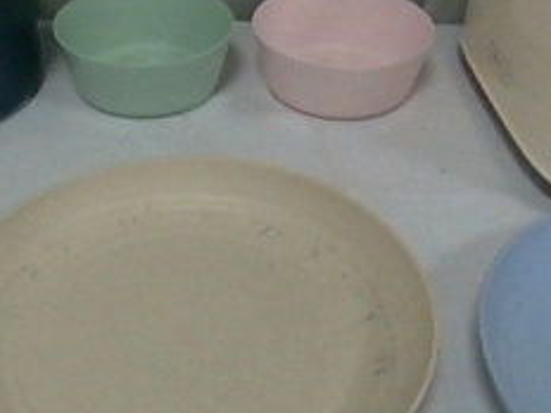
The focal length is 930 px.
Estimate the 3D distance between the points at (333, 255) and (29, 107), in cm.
23.2
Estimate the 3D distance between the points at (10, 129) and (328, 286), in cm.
24.4
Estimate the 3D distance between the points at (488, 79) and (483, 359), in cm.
24.2
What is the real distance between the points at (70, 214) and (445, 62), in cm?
30.6
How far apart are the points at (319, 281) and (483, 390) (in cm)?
10.2
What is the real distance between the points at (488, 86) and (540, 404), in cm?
25.4
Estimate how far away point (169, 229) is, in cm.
50.3
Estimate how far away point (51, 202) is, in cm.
48.6
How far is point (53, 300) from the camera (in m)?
0.461
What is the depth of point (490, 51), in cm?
59.5
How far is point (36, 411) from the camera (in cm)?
40.0
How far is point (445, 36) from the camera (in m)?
0.652
